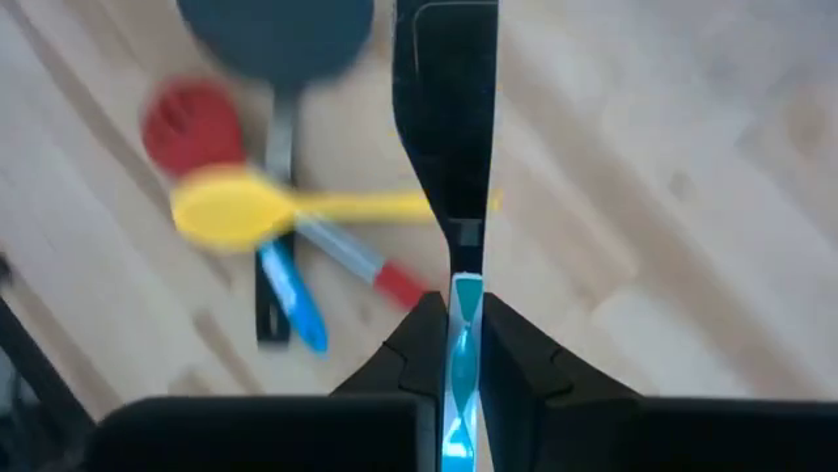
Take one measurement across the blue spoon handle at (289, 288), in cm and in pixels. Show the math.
True span: about 7.6 cm
Endpoints: (266, 244), (323, 352)
Span in pixels = sqrt((323 - 266)^2 + (352 - 244)^2) = 122 px
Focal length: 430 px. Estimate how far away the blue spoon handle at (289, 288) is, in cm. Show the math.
Depth = focal length * true span / span in pixels = 430 * 7.6 / 122 = 26.8 cm
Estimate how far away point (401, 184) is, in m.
0.298
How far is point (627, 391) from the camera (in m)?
0.061
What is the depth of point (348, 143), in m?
0.301
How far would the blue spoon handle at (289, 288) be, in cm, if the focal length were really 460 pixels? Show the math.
Depth = focal length * true span / span in pixels = 460 * 7.6 / 122 = 28.7 cm
